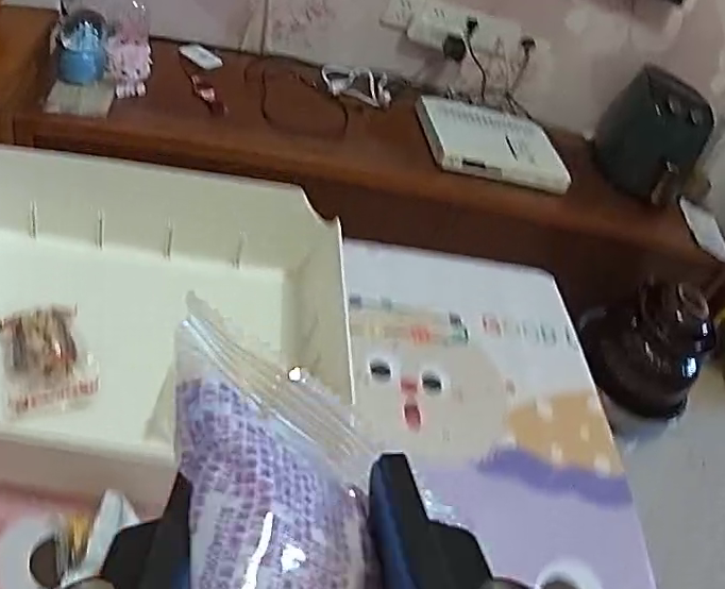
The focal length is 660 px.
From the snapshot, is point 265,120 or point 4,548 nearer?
point 4,548

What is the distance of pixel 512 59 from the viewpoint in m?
1.53

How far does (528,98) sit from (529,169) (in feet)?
1.14

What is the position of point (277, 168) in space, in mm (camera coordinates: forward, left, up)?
(1227, 160, 243)

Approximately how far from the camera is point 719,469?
1.55 meters

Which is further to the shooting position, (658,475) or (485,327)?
(658,475)

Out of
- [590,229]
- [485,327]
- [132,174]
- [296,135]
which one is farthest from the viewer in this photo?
[590,229]

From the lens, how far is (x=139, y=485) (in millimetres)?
352

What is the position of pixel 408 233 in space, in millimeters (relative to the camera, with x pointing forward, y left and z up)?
(1386, -100, 130)

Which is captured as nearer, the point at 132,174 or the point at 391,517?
the point at 391,517

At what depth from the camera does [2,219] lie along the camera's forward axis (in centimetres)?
48.2

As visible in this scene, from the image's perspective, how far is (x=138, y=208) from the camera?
49.8cm

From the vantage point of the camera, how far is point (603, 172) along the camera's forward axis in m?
1.58

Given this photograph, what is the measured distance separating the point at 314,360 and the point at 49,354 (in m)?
0.19

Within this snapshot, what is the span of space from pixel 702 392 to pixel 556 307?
1381mm

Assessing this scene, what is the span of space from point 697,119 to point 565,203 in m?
0.43

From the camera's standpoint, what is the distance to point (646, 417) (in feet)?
4.72

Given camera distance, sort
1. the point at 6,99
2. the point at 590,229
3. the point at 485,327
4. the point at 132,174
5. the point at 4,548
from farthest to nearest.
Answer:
the point at 590,229 > the point at 6,99 > the point at 485,327 > the point at 132,174 > the point at 4,548

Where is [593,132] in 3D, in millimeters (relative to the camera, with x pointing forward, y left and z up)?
(1712, -657, 452)

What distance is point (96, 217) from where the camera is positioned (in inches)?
19.61

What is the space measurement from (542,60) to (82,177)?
1.36 metres

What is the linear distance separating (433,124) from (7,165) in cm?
105.8

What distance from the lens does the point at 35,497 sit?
0.36m
